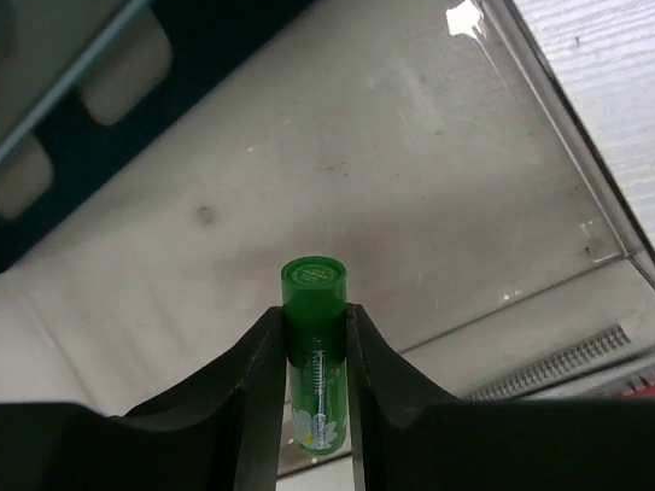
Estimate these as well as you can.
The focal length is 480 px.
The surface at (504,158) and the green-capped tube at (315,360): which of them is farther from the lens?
The surface at (504,158).

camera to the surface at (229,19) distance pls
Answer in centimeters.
22.1 centimeters.

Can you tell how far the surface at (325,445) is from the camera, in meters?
0.156 meters.

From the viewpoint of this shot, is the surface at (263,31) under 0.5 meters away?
Yep.

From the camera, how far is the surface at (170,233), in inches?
10.4 inches.

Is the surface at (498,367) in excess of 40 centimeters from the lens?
Nope.

